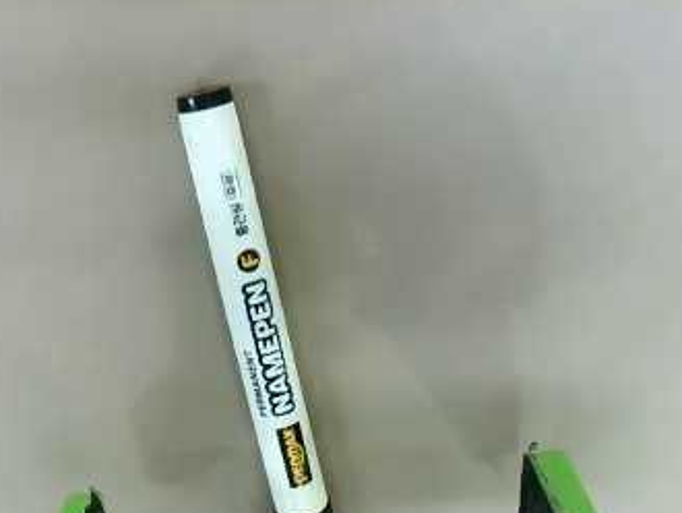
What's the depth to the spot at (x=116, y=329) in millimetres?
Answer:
The image puts the spot at (x=116, y=329) at a depth of 145 mm.
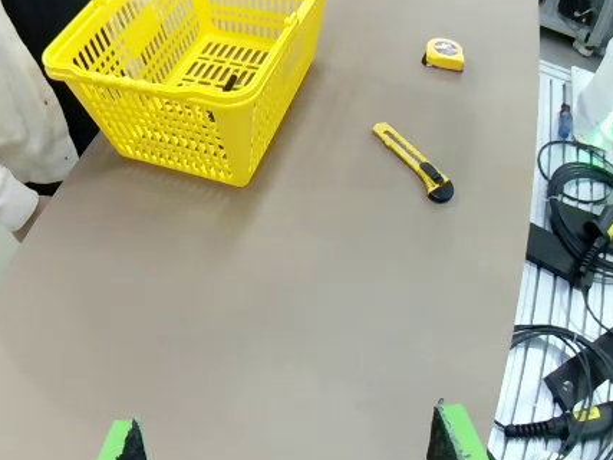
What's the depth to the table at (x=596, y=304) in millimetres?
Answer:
The image puts the table at (x=596, y=304) at a depth of 718 mm.
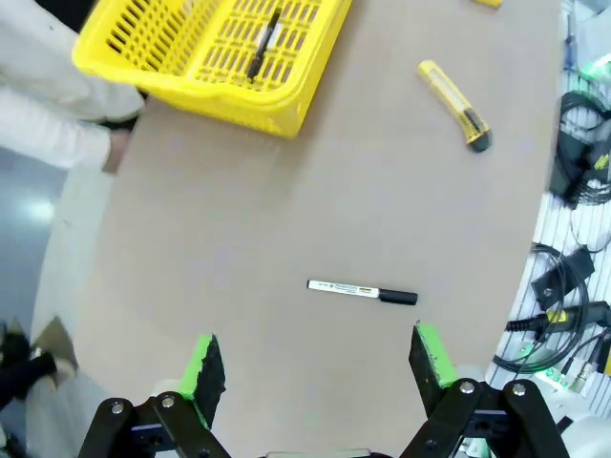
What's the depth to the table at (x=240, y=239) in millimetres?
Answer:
The image puts the table at (x=240, y=239) at a depth of 440 mm.
